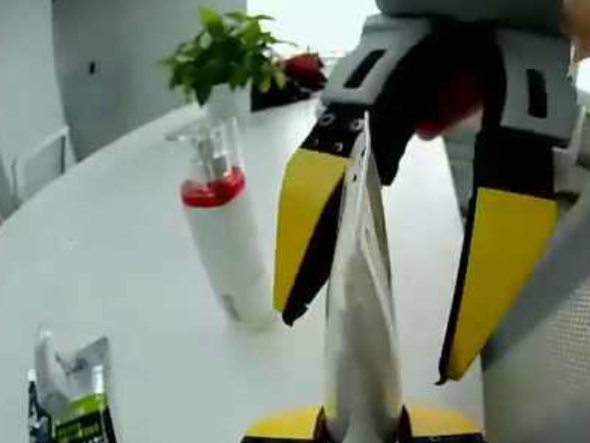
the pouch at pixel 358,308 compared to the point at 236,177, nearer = pouch at pixel 358,308
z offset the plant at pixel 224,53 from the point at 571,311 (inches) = 25.7
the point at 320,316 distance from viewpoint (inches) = 10.2
